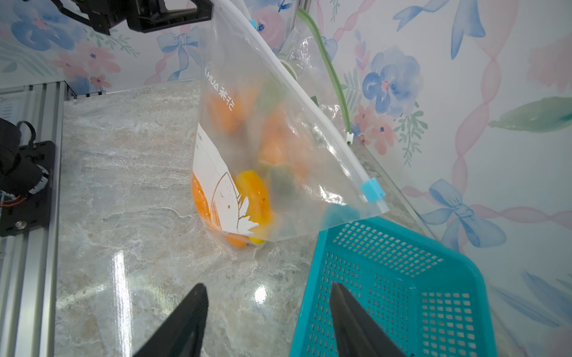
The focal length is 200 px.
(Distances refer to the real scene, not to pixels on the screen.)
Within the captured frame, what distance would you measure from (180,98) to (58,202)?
1.158ft

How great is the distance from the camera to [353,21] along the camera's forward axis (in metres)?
0.543

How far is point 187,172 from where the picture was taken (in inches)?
18.09

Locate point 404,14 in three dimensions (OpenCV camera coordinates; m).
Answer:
(0.243, -0.317, 0.439)

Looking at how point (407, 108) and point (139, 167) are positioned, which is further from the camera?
point (407, 108)

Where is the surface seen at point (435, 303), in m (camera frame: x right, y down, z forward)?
(0.271, 0.213, 0.393)

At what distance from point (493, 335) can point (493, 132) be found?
29.6 centimetres

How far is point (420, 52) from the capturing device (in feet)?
1.426

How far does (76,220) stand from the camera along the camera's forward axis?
1.202 feet

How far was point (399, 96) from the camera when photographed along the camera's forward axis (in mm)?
498

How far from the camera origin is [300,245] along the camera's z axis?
42.7 cm

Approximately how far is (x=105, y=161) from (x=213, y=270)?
342 mm

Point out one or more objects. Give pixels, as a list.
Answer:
- mango (255, 197)

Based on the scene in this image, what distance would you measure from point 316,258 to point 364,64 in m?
0.486

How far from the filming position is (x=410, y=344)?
0.383 metres

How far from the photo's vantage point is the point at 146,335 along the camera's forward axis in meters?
0.308

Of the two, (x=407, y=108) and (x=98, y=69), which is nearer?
(x=407, y=108)

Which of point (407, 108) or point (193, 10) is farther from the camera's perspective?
point (407, 108)
